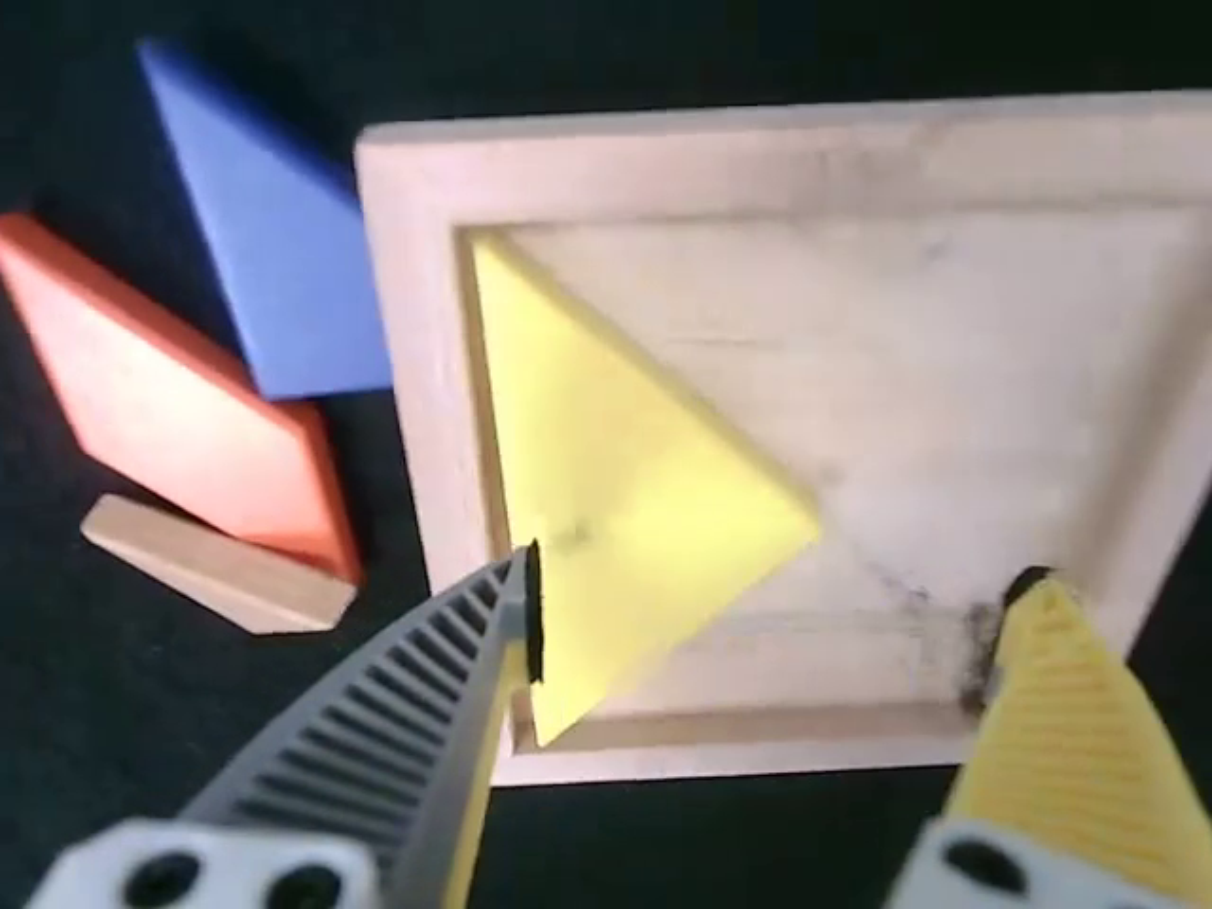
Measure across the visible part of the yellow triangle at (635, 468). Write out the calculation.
Actual size ≈ 3.9 cm
Endpoints: (501, 490), (754, 449)
Apparent size = √((754 - 501)² + (490 - 449)²) = 256 px
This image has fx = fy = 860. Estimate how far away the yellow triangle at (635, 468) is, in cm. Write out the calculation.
Distance = focal length · actual size / apparent size = 860 · 3.9 / 256 = 13.1 cm
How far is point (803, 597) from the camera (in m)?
0.151
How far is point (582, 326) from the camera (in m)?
0.116
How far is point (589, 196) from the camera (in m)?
0.109
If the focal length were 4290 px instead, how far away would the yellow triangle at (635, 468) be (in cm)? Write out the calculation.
Distance = focal length · actual size / apparent size = 4290 · 3.9 / 256 = 65.4 cm
